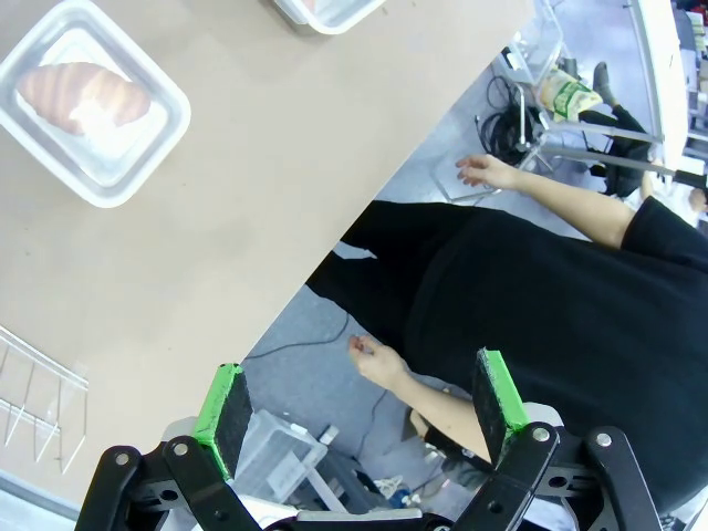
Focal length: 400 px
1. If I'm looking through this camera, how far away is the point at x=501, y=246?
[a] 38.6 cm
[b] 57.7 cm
b
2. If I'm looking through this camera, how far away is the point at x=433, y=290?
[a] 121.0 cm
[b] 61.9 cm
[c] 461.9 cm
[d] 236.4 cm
b
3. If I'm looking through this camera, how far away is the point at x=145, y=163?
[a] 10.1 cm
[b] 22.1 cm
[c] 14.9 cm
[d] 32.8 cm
d
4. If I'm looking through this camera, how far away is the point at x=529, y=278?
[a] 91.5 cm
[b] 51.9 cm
b
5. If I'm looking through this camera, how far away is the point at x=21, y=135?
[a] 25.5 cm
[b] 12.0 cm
a
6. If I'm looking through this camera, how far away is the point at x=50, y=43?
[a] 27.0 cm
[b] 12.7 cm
a
